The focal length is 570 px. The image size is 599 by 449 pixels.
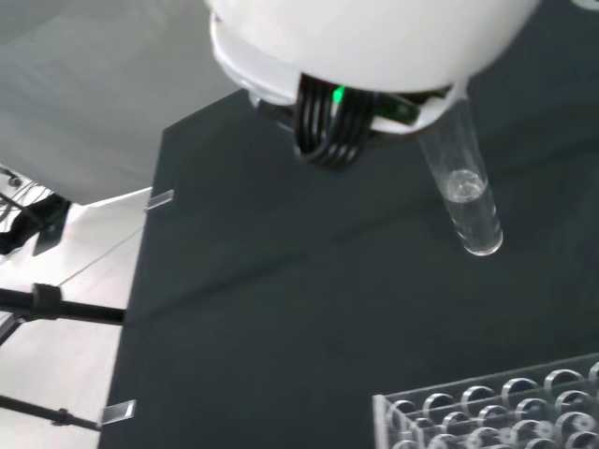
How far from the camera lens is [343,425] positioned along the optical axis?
45.0 cm

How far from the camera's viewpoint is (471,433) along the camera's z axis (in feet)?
1.25

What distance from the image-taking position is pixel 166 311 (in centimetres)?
63.0

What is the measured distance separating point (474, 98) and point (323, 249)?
0.704 ft

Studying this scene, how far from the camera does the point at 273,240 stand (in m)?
0.60

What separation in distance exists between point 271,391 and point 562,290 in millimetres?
250

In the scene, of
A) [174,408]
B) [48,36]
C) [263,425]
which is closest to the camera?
[263,425]

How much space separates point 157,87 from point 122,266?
650 mm

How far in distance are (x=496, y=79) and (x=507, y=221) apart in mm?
173

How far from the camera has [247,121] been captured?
76.0cm

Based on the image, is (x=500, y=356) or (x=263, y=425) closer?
(x=500, y=356)

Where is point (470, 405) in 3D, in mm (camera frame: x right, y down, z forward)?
(107, 115, 368)

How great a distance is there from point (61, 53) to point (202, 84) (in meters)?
0.37

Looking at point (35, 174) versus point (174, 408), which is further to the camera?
point (35, 174)

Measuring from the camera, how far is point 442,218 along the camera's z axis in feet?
1.68

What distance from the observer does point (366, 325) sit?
48.9cm

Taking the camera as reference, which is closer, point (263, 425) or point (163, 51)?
point (263, 425)

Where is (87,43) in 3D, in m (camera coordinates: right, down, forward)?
(-0.558, -0.474, 1.501)

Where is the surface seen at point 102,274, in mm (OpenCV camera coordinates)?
(-687, 170, 1979)

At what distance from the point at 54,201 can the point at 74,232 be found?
0.28m

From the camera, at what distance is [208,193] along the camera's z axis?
71.4 centimetres

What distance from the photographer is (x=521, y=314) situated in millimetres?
428

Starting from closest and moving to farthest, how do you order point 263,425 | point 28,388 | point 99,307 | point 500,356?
point 500,356 → point 263,425 → point 99,307 → point 28,388
